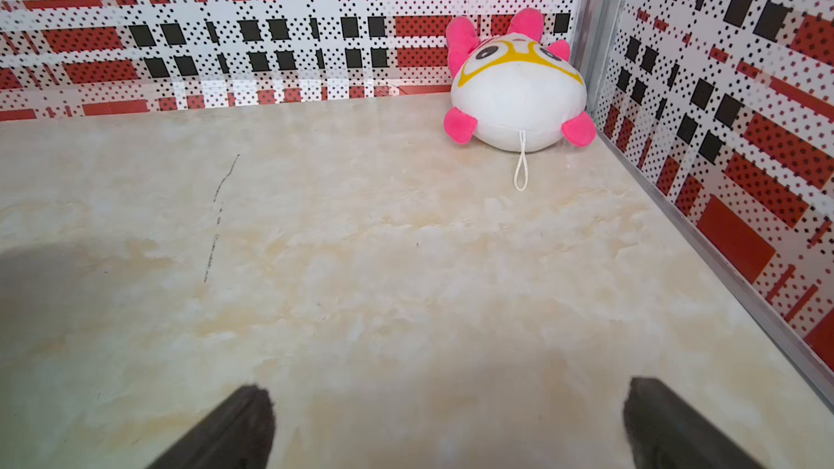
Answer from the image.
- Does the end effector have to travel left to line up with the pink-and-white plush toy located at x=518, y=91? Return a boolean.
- False
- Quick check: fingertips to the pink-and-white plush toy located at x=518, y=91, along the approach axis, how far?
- 10.5 inches
